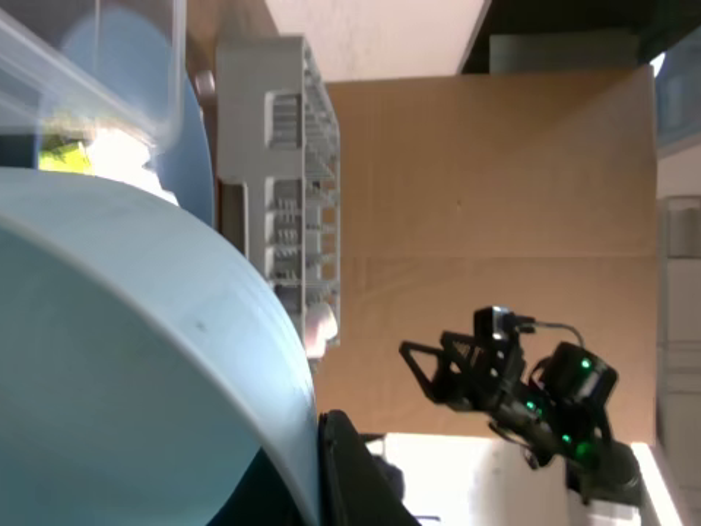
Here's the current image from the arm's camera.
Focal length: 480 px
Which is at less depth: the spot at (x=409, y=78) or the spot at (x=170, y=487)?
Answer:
the spot at (x=170, y=487)
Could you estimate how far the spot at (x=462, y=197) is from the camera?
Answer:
around 43 inches
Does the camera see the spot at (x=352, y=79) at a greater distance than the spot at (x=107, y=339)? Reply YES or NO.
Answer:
YES
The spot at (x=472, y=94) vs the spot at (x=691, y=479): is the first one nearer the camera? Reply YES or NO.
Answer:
YES
